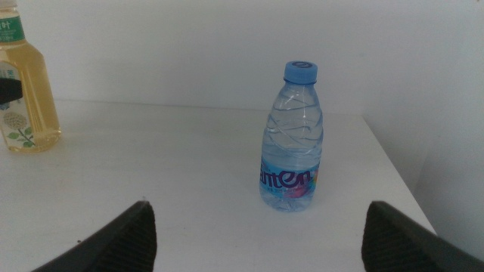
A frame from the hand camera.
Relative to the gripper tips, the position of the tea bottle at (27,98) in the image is higher.
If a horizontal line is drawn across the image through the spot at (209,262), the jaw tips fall above it.
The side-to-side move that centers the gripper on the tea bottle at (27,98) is 0.287 m to the left.
